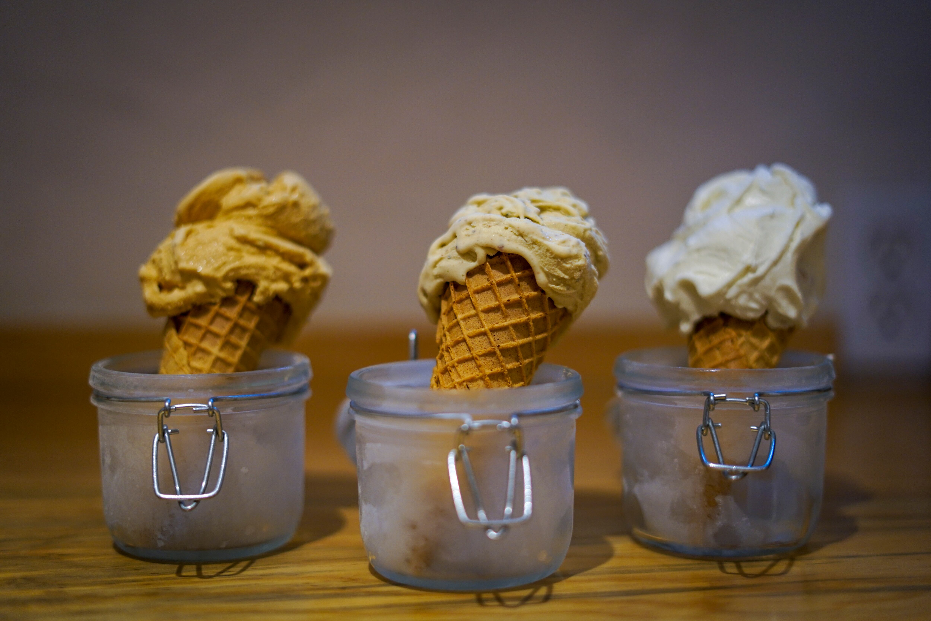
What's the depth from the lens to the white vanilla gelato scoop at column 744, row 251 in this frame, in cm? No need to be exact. 55
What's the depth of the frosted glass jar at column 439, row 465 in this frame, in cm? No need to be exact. 49
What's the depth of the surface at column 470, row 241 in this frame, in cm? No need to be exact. 51
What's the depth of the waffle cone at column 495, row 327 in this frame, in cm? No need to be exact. 51
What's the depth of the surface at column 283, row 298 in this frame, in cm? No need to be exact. 57
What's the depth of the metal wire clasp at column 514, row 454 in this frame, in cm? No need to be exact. 48
